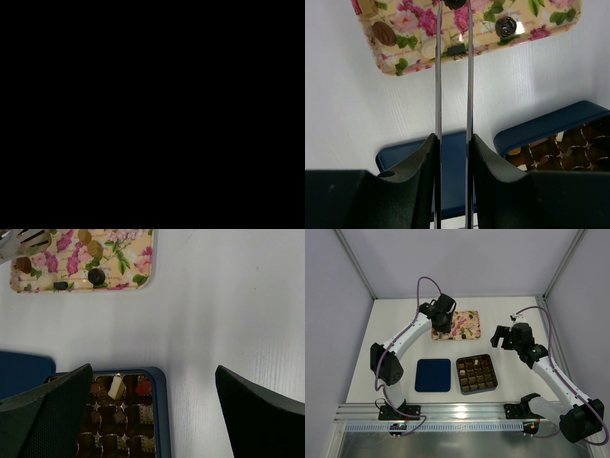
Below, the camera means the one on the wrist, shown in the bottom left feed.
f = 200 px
[request] Measure how far the tray at (140, 278) is from the gripper's fingertips. [cm] No need to be exact. Reply in plain English.
[reply] The tray at (140, 278) sits 22 centimeters from the gripper's fingertips.
